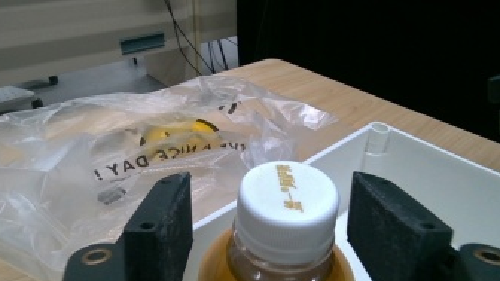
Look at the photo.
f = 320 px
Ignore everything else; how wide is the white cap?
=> About 2.3 cm, judging by the image.
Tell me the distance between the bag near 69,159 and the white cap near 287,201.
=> Somewhere around 25.1 cm.
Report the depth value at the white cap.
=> Maybe 7.5 cm.
